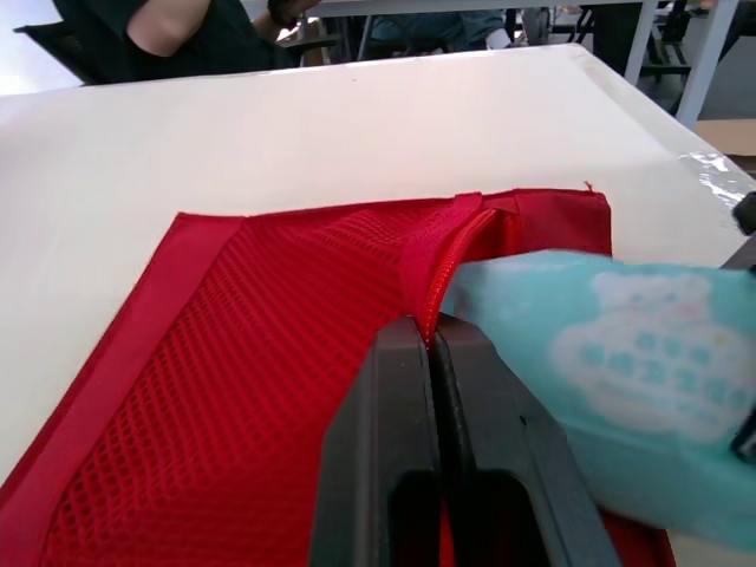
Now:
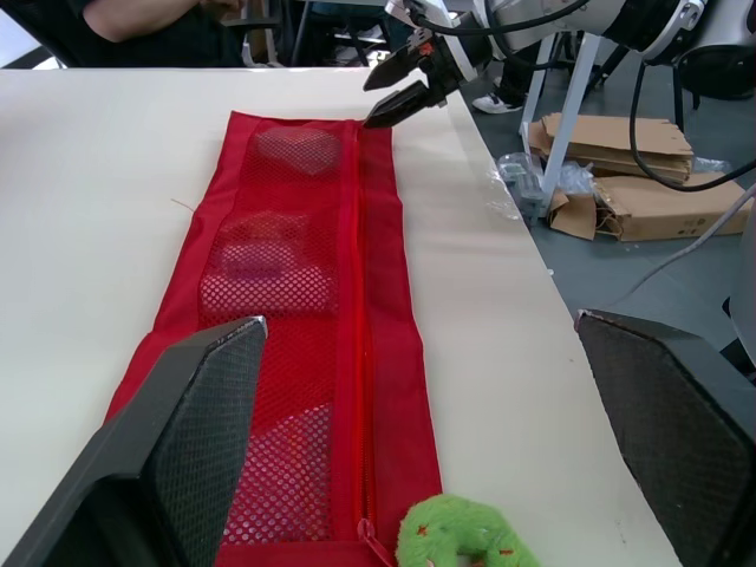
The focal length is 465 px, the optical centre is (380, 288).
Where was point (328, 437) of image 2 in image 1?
out of view
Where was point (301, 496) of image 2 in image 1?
out of view
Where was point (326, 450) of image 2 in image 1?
out of view
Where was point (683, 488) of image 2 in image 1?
on the gripper
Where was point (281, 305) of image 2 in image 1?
out of view
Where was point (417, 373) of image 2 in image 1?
out of view
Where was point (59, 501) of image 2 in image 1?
on the gripper
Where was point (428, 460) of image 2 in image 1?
out of view
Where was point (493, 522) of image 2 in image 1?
out of view
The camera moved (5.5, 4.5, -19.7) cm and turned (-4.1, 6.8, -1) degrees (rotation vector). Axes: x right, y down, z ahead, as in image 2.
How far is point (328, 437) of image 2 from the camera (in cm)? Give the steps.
In image 1: out of view, so can't triangulate
Estimated depth: about 24.5 cm
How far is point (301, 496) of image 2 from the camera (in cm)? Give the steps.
In image 1: out of view, so can't triangulate
Estimated depth: about 22.4 cm
